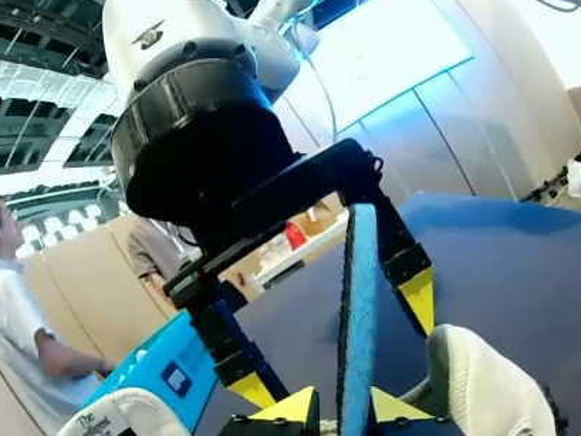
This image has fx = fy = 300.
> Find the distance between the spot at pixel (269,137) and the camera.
5 in
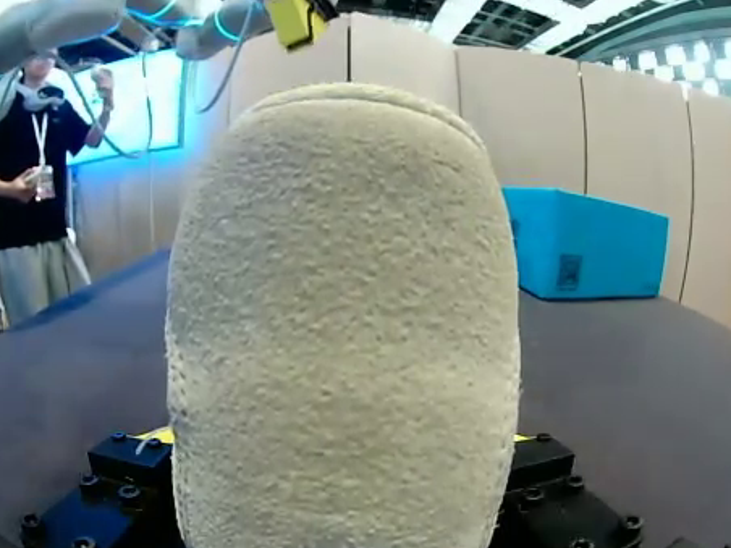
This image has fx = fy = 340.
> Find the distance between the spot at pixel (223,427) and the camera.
2 in
